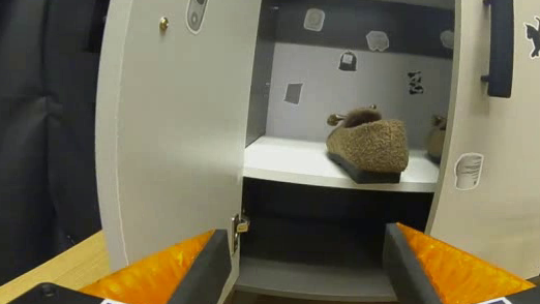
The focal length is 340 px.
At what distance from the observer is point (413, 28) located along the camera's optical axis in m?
0.605

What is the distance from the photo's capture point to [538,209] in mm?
354

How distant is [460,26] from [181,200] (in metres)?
0.351

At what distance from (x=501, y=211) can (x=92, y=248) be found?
832 mm

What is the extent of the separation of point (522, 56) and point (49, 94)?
3.789ft

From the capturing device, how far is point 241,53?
362mm

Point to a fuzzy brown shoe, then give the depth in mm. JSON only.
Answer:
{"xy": [367, 142], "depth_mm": 385}

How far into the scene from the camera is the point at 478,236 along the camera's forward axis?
37.1 centimetres

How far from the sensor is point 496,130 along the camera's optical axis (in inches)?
13.01

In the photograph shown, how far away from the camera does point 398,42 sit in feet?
2.040

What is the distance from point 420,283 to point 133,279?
0.103m

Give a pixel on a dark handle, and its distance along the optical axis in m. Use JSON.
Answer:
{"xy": [499, 36], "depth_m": 0.272}

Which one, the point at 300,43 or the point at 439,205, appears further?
the point at 300,43

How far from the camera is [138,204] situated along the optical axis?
0.195m

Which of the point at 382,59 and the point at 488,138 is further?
the point at 382,59

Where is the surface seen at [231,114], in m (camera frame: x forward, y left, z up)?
(0.362, 0.043, 0.046)

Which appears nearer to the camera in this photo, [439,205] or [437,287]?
[437,287]

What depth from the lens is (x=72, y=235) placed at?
0.985 m

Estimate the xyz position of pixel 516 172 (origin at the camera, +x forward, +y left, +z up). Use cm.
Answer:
(34.2, -31.1, -4.9)
